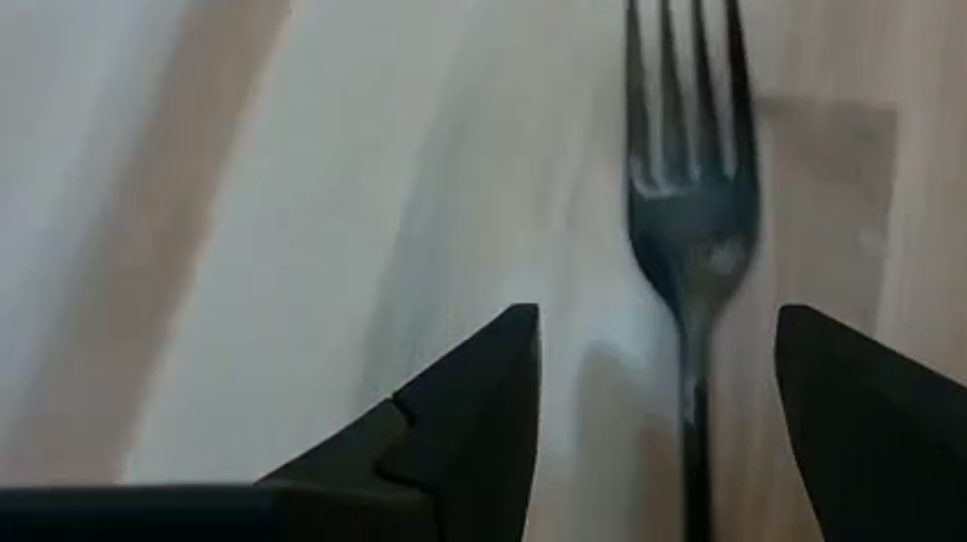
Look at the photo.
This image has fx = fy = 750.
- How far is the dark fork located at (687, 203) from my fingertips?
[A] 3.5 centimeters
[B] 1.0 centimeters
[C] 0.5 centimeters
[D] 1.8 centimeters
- [A]
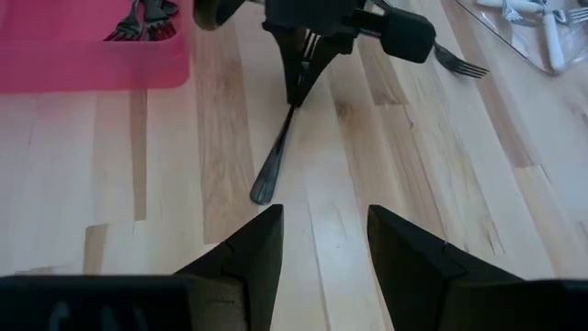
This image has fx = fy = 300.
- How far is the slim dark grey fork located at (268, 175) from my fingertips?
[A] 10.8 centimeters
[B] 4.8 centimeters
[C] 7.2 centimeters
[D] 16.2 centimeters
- [D]
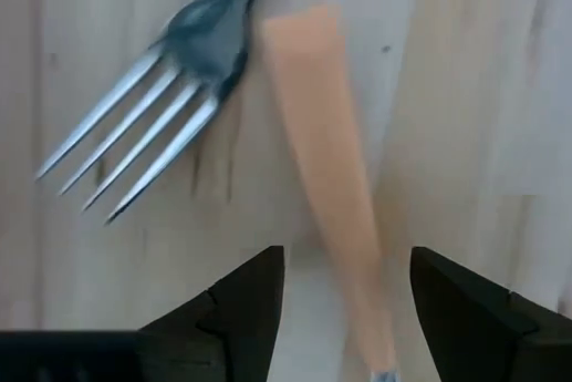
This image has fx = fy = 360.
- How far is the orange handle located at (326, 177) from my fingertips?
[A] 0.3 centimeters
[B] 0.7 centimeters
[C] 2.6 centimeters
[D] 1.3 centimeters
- [C]
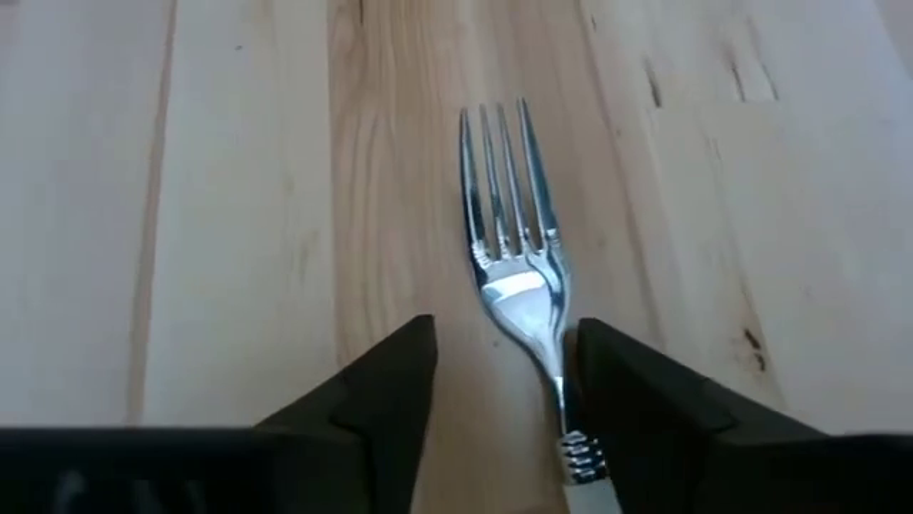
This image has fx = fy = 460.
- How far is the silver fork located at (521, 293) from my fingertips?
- 1.2 centimeters
